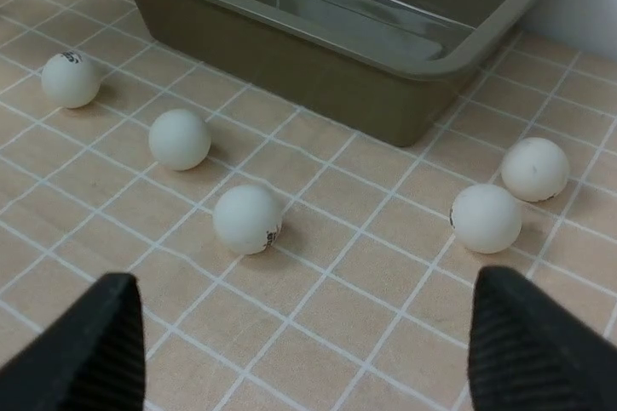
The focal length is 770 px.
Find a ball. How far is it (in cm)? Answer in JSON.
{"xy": [487, 216], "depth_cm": 43.0}
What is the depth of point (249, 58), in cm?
54.9
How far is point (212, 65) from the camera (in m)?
0.593
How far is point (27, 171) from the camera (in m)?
0.505
